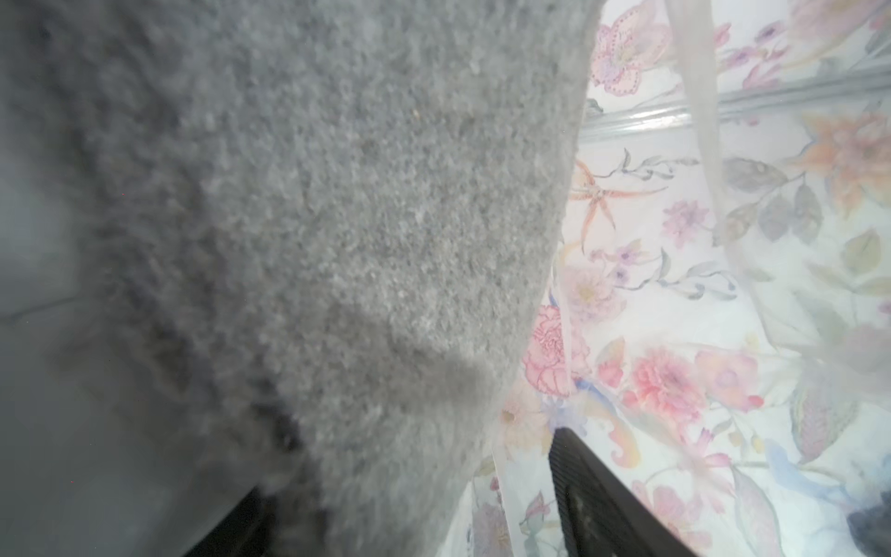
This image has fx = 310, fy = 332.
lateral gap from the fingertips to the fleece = left 3 centimetres
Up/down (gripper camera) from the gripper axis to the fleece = up
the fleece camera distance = 6 centimetres
